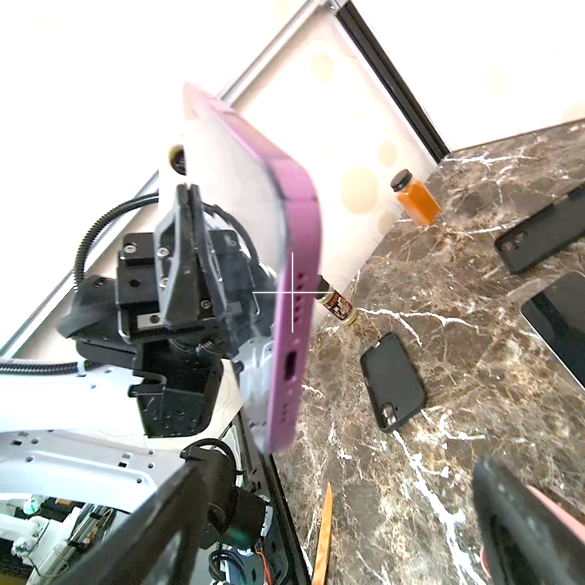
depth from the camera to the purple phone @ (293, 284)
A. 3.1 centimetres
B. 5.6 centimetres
B
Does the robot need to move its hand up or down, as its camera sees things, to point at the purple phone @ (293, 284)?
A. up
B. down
A
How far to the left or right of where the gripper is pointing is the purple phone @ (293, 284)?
0.7 centimetres left
